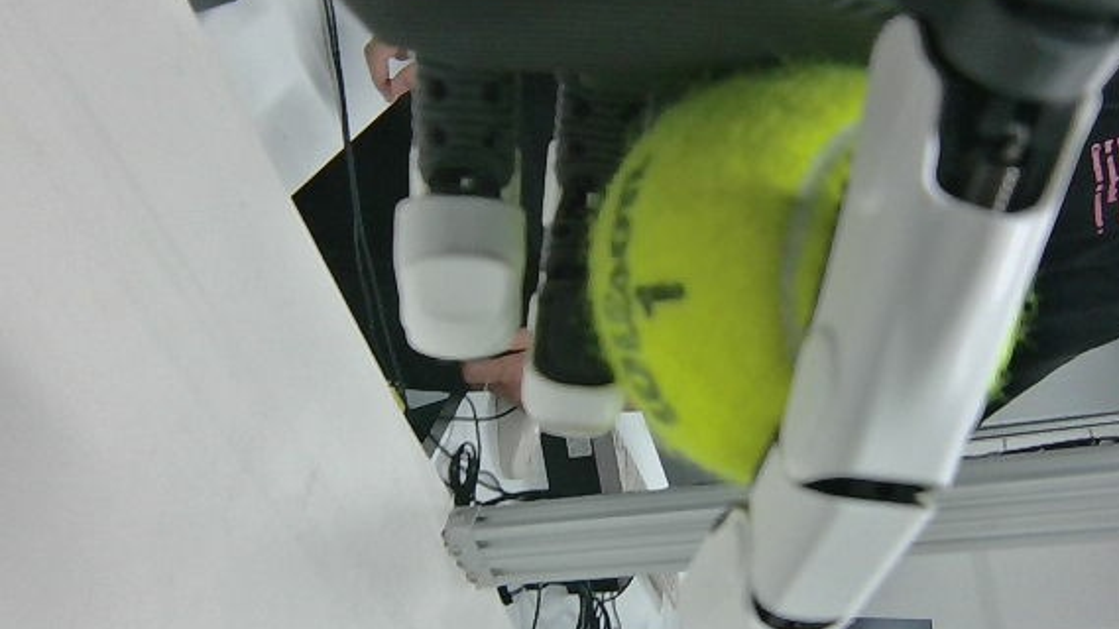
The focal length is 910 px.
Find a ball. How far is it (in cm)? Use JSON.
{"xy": [714, 227], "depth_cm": 10.2}
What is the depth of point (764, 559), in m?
0.105
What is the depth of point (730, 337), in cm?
10.6
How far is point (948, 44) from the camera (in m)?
0.071
